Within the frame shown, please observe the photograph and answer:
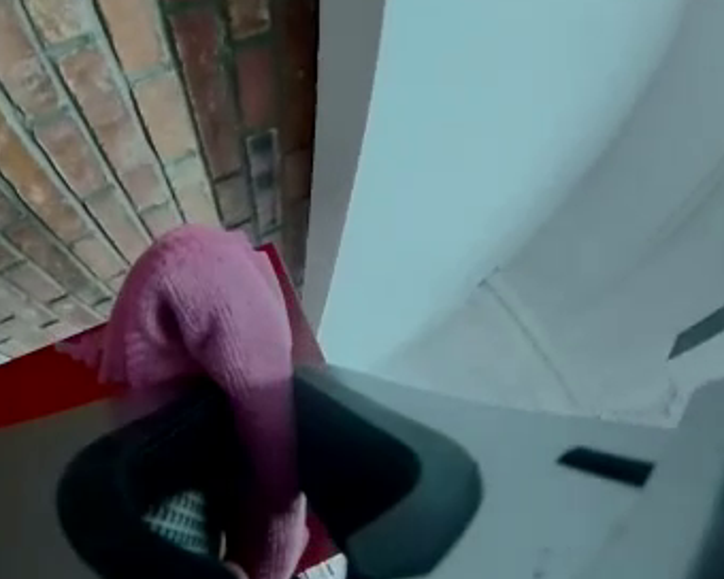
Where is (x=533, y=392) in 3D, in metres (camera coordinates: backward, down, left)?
(-2.579, 0.824, -1.342)

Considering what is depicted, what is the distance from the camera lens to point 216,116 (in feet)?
1.003

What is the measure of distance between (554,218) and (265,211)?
199.9cm

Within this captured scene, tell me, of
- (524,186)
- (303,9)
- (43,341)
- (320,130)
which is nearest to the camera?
(303,9)

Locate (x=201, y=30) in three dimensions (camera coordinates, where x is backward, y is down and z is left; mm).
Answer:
(-213, -244, 140)

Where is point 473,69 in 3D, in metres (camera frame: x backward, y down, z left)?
(-0.295, -0.219, -0.132)

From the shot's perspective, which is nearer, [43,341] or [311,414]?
[311,414]

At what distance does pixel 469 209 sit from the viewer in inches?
27.91

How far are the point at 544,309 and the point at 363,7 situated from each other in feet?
8.270

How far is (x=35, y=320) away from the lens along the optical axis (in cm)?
38.4

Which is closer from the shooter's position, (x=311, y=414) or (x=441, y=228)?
(x=311, y=414)

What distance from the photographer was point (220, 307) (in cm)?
8.8

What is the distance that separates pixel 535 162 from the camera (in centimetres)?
77.0

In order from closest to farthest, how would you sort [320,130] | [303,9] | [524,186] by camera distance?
[303,9], [320,130], [524,186]

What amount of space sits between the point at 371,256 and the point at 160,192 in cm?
36.2

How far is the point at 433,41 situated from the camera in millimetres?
231

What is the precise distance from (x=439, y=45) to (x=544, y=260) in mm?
2239

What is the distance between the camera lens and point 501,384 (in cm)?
285.0

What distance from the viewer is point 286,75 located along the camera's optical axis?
1.041 ft

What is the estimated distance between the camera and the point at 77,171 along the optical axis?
245 mm

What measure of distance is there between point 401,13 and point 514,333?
2591 millimetres

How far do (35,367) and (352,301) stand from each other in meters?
0.650

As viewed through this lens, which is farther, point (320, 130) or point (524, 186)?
point (524, 186)
